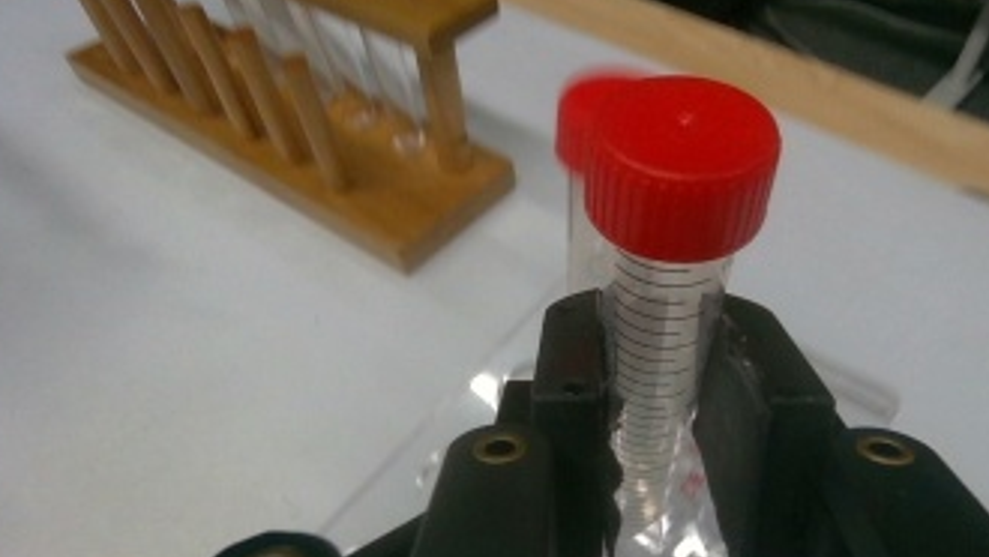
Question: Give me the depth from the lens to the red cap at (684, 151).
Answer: 5.6 centimetres.

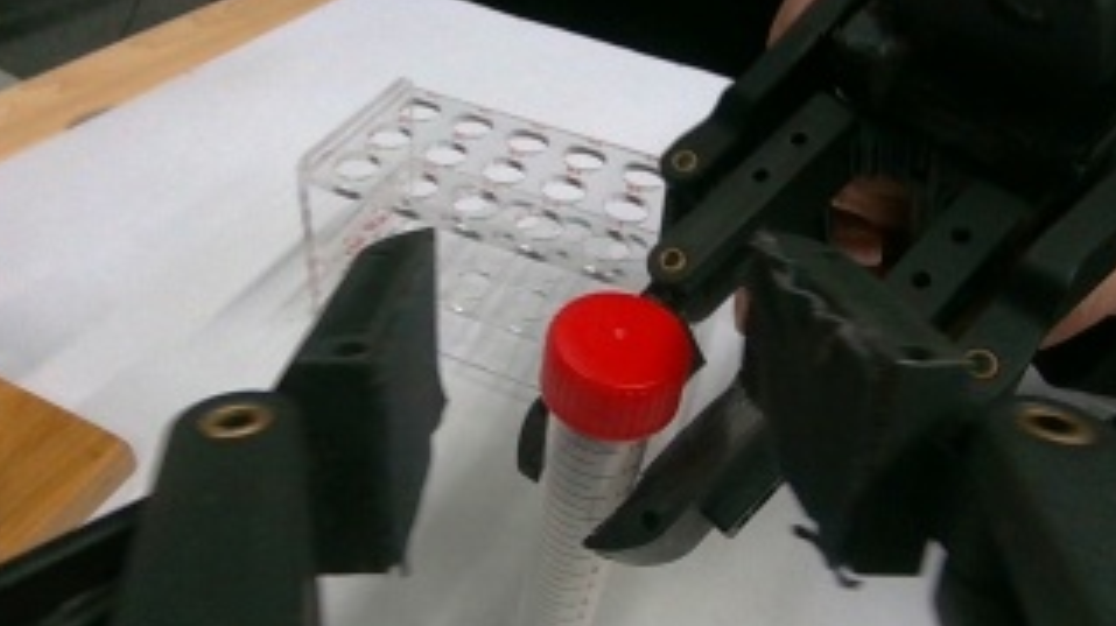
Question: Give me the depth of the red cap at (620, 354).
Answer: 10.7 centimetres.

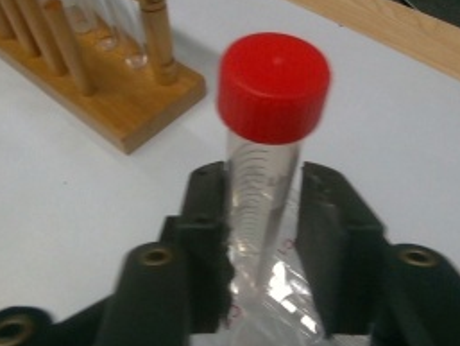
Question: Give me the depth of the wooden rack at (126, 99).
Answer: 22.9 centimetres.

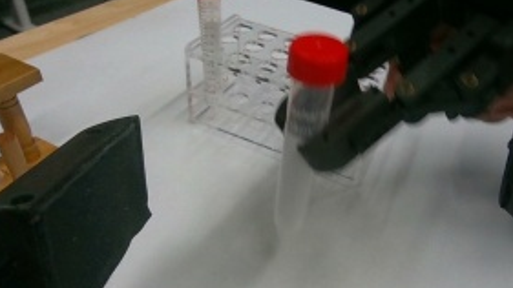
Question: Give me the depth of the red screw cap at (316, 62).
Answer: 13.4 centimetres.

